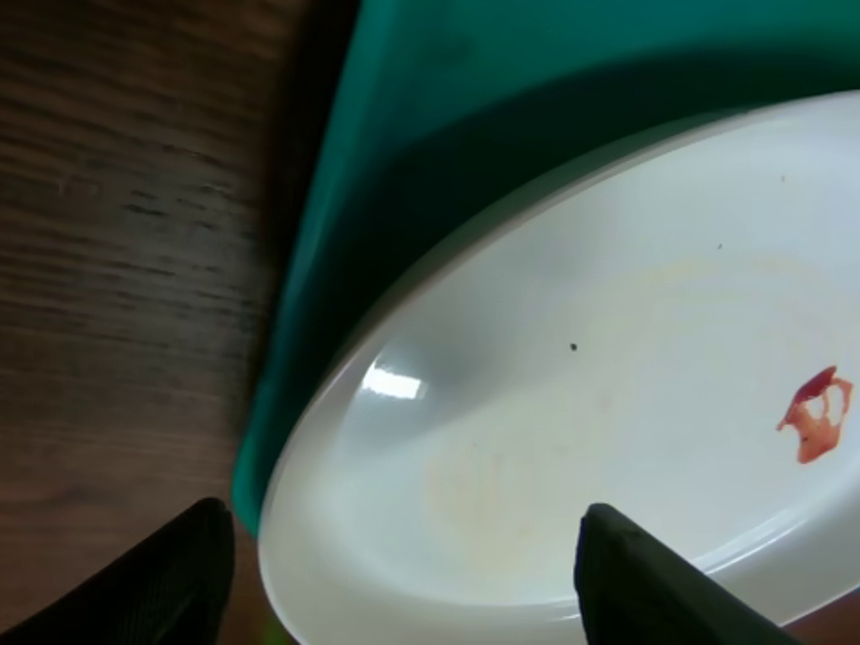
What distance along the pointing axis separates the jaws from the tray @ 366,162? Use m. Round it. 0.03
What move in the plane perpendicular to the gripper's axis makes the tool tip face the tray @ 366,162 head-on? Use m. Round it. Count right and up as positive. (-0.01, 0.05)
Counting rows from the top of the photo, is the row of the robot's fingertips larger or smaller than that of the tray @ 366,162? larger
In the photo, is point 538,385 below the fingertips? no
